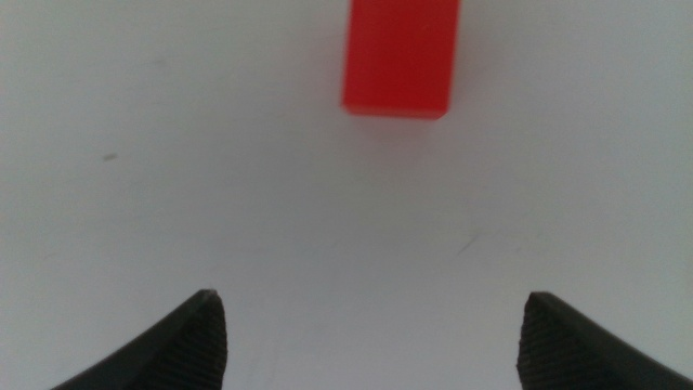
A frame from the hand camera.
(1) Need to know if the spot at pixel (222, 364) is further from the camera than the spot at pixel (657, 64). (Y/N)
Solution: N
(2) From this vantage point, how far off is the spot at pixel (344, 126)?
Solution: approx. 0.271 metres
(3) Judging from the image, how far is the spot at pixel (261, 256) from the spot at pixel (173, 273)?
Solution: approx. 0.052 metres
